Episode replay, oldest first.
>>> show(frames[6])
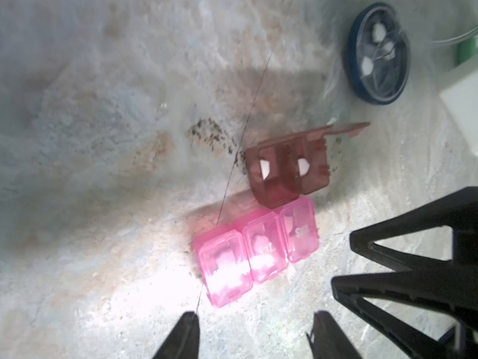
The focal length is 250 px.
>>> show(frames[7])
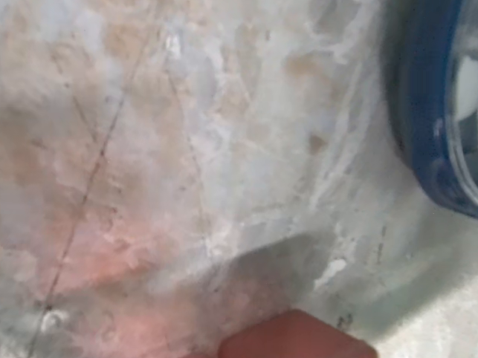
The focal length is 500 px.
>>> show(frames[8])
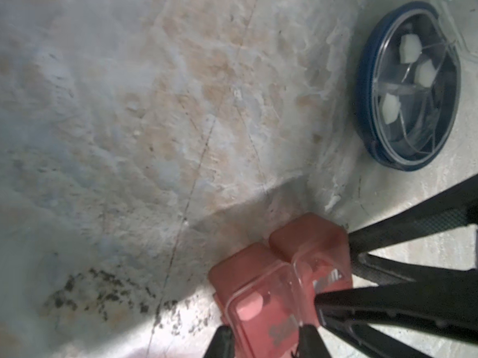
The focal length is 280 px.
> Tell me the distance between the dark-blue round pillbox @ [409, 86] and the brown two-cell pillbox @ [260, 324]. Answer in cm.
13 cm
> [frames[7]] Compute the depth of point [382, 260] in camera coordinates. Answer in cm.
15 cm
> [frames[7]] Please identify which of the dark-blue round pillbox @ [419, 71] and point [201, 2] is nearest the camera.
point [201, 2]
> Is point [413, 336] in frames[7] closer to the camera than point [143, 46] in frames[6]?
no
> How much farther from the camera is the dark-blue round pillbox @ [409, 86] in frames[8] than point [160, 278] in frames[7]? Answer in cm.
3 cm
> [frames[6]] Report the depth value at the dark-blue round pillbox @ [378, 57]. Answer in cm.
20 cm
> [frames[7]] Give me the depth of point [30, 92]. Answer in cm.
8 cm
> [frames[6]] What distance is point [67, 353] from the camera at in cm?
14 cm
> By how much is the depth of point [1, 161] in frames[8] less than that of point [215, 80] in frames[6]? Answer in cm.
7 cm
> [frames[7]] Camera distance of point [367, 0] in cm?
12 cm
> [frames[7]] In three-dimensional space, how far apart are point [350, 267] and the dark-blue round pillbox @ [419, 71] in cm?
5 cm
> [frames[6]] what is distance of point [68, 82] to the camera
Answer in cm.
13 cm
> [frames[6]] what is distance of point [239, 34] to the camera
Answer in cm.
16 cm
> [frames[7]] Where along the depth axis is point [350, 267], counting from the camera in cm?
14 cm
